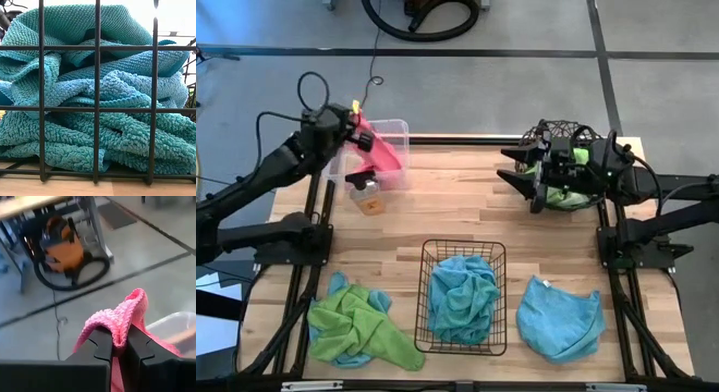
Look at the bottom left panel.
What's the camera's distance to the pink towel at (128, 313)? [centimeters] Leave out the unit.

9.3

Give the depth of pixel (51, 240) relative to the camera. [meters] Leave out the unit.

2.034

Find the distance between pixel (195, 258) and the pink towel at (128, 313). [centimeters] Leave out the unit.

213.0

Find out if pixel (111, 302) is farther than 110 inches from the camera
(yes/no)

No

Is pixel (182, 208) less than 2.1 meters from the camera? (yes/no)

No

